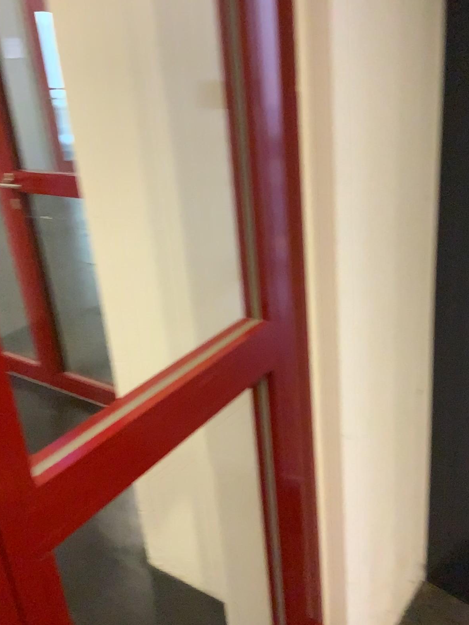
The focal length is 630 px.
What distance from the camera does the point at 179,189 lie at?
1.24m

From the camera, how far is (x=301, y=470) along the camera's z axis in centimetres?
122

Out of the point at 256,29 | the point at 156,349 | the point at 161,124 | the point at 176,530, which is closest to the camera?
the point at 256,29

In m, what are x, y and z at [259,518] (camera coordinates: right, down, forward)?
(0.05, 0.44, 1.36)

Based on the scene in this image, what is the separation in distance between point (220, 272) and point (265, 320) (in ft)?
0.66

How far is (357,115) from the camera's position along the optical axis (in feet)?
3.45

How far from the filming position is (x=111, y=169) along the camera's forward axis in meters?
1.50

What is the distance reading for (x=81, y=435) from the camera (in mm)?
827

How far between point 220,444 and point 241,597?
0.48 meters

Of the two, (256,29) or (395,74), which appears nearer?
(256,29)

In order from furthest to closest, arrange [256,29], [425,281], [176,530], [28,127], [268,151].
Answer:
[28,127]
[176,530]
[425,281]
[268,151]
[256,29]

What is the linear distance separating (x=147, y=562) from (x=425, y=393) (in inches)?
43.0

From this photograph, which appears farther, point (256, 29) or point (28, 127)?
point (28, 127)

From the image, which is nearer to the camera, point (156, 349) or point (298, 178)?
point (298, 178)

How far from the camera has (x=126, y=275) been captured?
157 cm

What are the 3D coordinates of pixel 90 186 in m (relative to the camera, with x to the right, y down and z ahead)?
(-0.35, -0.30, 1.51)

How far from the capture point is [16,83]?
8.01 feet

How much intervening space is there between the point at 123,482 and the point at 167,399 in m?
0.12

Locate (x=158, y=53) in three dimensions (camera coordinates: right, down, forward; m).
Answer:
(-0.14, -0.48, 1.16)

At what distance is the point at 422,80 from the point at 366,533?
3.37ft

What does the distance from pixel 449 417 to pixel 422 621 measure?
610 mm

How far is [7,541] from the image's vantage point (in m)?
0.70

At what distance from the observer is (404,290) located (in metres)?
1.42
